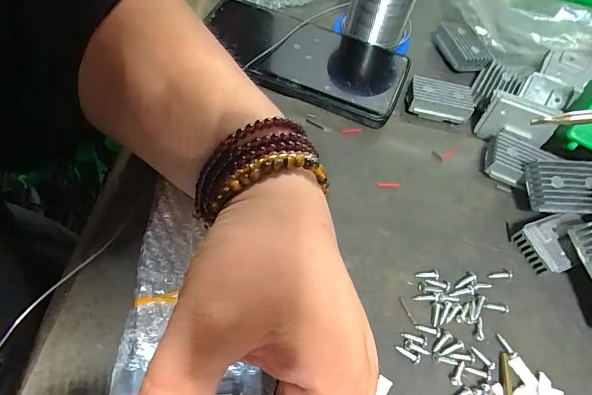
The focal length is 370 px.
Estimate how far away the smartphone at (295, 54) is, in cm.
28.9
